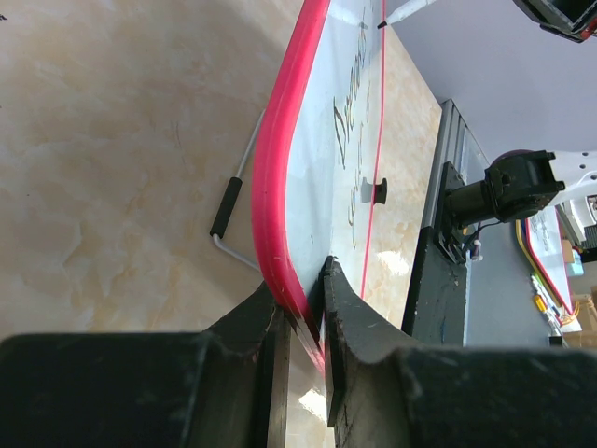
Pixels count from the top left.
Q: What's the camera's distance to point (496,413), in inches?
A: 1.2
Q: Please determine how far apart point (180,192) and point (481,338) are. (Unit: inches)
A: 20.2
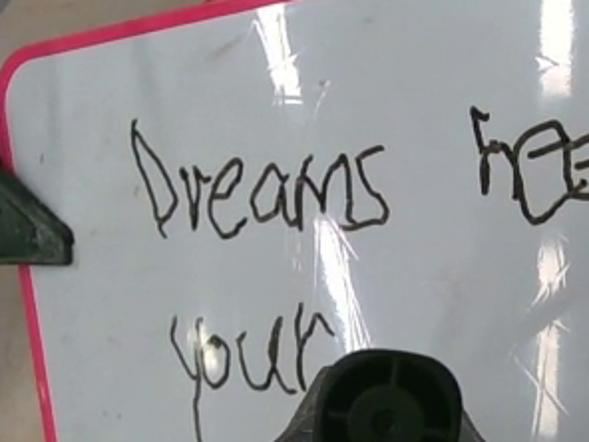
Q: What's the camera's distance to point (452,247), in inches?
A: 9.8
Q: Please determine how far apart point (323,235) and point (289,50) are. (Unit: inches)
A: 2.6
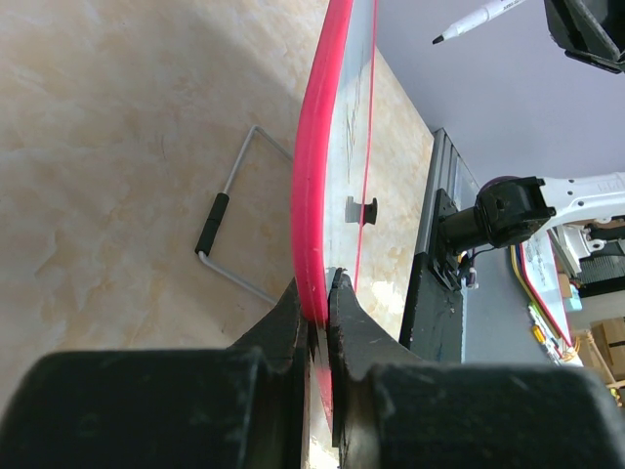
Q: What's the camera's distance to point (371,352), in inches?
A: 3.1
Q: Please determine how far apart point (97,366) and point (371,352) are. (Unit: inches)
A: 2.2
